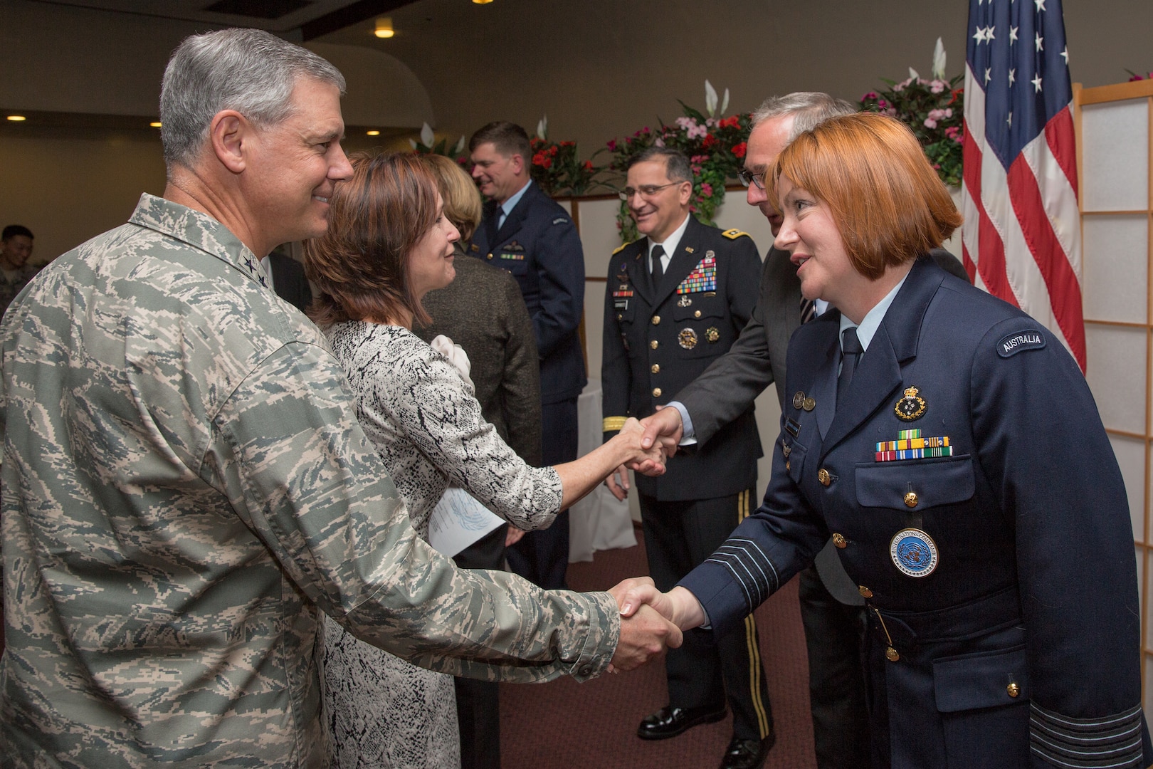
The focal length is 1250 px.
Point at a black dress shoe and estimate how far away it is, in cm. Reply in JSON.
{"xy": [676, 720], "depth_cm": 371.2}
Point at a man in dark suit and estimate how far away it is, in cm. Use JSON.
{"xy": [548, 302], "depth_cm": 434.2}
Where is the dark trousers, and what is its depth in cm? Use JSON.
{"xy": [707, 649], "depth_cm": 366.8}
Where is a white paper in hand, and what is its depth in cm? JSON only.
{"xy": [459, 522], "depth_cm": 293.3}
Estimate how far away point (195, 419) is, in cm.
198.4
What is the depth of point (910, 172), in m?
2.24
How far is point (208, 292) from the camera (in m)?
2.01
